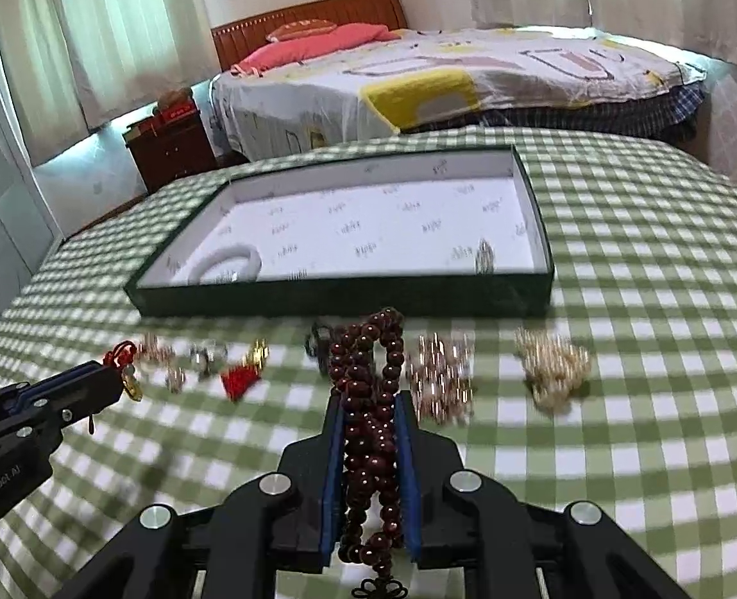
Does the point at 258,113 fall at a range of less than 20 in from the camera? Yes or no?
no

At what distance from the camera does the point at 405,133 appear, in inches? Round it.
24 in

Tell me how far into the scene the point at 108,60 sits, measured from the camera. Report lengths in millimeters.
1630 mm

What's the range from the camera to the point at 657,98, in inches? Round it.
33 in

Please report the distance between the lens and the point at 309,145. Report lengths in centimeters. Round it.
84 cm

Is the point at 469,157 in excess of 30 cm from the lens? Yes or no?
yes

